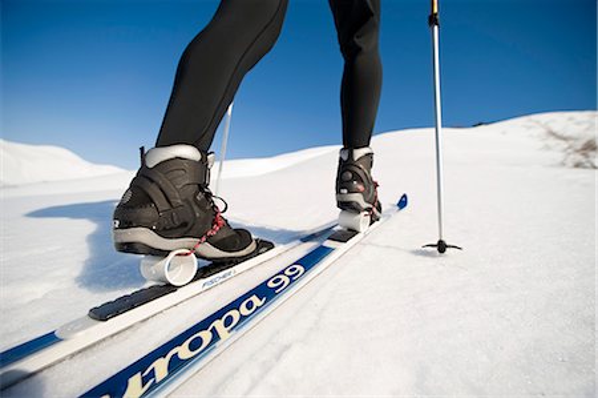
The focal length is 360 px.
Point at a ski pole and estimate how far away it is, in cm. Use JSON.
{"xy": [223, 147], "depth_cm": 147.5}
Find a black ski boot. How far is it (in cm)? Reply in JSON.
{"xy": [176, 209], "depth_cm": 67.9}
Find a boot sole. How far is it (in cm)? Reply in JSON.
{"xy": [169, 245], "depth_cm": 68.4}
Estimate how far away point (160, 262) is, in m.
0.694
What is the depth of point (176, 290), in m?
0.706
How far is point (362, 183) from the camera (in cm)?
114.9
